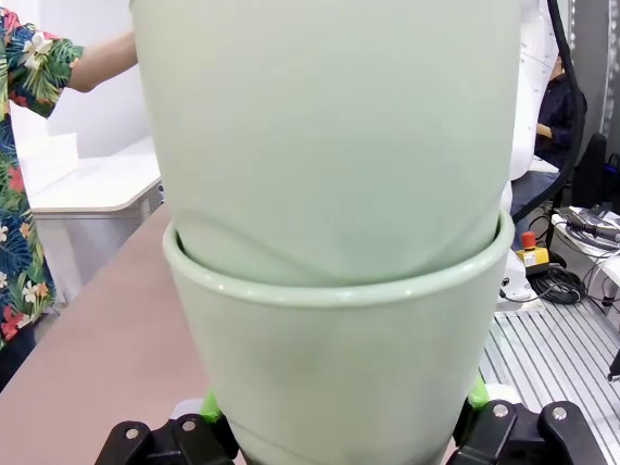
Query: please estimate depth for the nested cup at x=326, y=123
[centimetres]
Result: ~5.3 cm.
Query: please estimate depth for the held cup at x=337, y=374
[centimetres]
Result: ~6.8 cm.
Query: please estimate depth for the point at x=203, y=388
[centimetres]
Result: ~43.3 cm.
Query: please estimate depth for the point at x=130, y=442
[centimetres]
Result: ~8.2 cm.
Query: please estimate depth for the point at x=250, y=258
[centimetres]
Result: ~6.5 cm.
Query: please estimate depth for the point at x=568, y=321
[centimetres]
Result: ~74.8 cm.
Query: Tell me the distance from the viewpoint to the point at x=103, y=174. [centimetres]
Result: ~134.2 cm.
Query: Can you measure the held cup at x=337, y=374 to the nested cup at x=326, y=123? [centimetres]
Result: ~4.3 cm.
